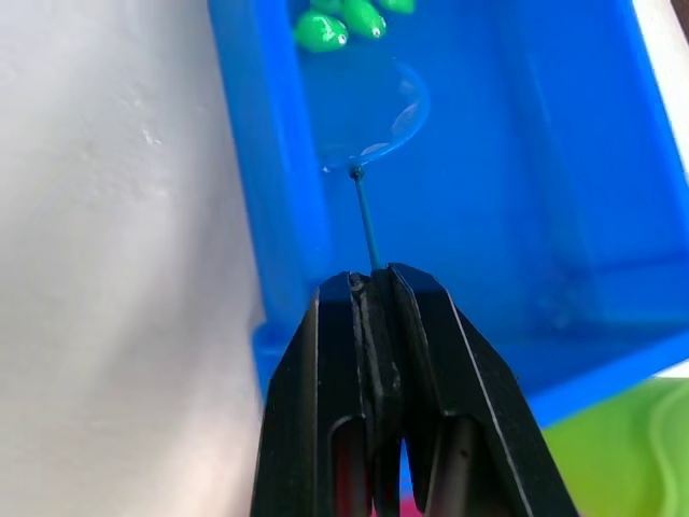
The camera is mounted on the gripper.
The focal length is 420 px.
Q: Quick one: the spot at (665, 266) nearer the lens than the spot at (453, 309)?
A: no
Q: Quick one: the spot at (84, 220) nearer the lens than the spot at (332, 343)?
A: no
Q: Quick one: the spot at (411, 281) nearer the lens than the spot at (186, 446)?
A: yes
Q: So how far away from us is the spot at (177, 23) in this picture? I need it in cm.
A: 19
